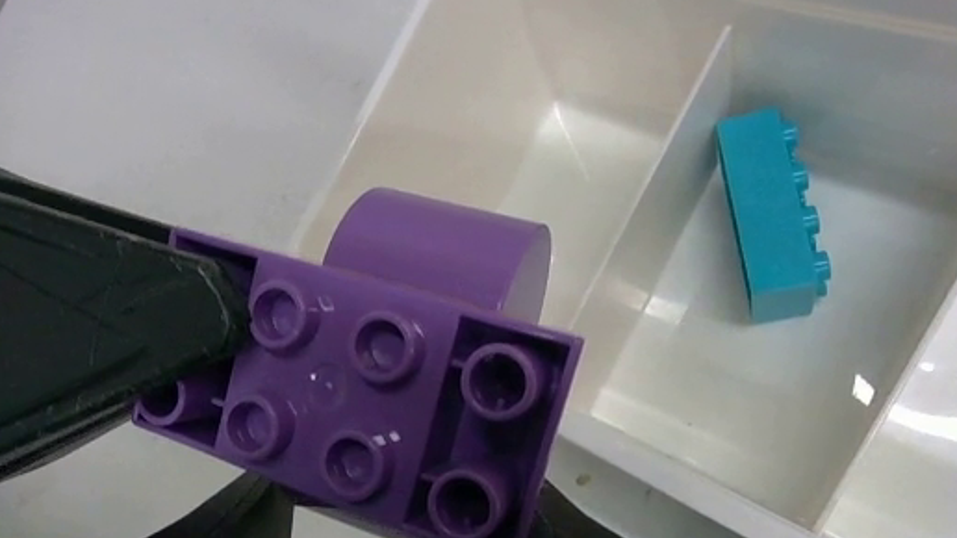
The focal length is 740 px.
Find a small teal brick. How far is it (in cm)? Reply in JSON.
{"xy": [787, 268], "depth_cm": 22.5}
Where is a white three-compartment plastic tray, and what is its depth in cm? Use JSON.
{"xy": [564, 73], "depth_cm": 29.6}
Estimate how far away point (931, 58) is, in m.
0.190
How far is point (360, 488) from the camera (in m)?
0.100
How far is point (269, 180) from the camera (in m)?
0.376
